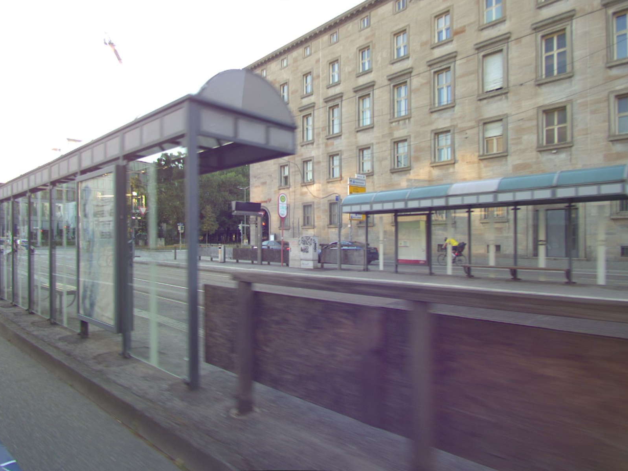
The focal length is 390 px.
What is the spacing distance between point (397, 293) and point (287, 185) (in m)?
30.7

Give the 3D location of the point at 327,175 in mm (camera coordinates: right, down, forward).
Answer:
(1233, -5286, 35765)

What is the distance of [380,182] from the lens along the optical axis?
31.9 metres

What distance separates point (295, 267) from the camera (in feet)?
60.7

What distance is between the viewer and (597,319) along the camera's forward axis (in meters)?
7.67

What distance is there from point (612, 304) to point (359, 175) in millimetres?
23258

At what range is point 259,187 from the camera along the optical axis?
42.6m

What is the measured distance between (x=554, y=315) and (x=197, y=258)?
7.41 m

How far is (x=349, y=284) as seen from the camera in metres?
12.5

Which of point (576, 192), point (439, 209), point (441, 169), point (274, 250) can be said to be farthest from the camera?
point (441, 169)

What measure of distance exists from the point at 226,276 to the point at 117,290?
5320mm

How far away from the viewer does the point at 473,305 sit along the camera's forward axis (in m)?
9.11

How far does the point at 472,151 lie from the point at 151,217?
2663cm

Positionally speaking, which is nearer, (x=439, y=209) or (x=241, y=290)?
(x=241, y=290)

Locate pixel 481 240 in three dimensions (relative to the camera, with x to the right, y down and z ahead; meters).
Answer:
(10.94, 0.32, 26.52)

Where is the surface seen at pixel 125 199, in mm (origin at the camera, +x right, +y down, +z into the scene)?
(-2101, -386, 4222)

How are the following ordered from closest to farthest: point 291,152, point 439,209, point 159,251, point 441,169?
1. point 159,251
2. point 291,152
3. point 439,209
4. point 441,169

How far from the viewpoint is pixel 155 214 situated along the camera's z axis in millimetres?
3779

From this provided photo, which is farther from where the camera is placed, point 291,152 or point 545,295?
point 545,295

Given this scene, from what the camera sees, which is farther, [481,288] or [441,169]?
[441,169]

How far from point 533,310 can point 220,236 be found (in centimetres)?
1907

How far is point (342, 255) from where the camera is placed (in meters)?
17.0

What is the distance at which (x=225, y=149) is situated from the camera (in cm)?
522
